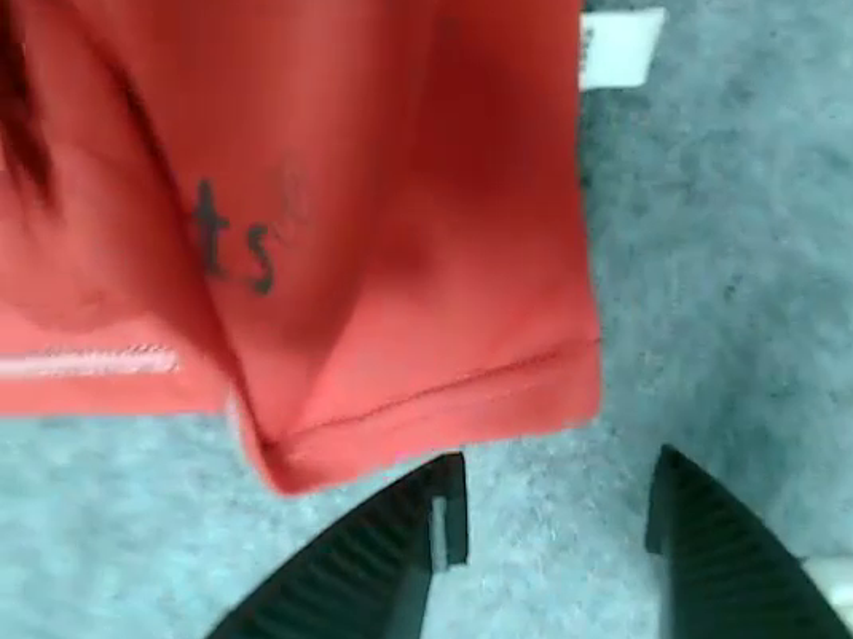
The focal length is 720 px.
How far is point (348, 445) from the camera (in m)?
0.14
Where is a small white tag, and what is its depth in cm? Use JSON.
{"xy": [619, 47], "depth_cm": 12.5}
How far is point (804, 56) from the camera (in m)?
0.13
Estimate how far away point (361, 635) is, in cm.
8.8
